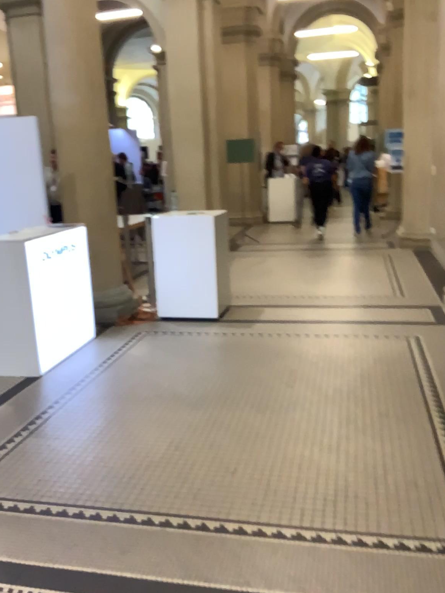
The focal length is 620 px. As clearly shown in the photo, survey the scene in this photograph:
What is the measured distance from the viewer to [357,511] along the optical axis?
2645 millimetres

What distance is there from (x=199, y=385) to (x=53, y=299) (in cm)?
138

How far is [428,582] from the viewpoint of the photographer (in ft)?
7.21

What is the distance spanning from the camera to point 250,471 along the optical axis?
3.02 meters

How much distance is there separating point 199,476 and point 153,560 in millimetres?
649

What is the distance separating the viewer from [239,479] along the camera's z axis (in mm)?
2944

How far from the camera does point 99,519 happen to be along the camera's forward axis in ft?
8.68

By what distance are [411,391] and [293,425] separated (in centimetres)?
90

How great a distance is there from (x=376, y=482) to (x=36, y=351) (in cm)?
265

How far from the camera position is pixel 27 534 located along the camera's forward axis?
2564mm

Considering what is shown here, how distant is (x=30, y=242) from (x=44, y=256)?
212mm

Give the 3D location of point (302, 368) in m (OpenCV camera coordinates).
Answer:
(0.57, 0.52, 4.43)

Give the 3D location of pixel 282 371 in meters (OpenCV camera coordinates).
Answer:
(0.42, 0.53, 4.40)

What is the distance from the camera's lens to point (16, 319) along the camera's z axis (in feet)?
14.5

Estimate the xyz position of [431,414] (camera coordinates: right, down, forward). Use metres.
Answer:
(1.20, 0.68, 3.58)

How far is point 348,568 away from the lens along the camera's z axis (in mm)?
2287

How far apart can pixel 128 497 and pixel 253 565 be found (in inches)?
29.7

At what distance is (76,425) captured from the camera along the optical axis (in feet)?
11.9
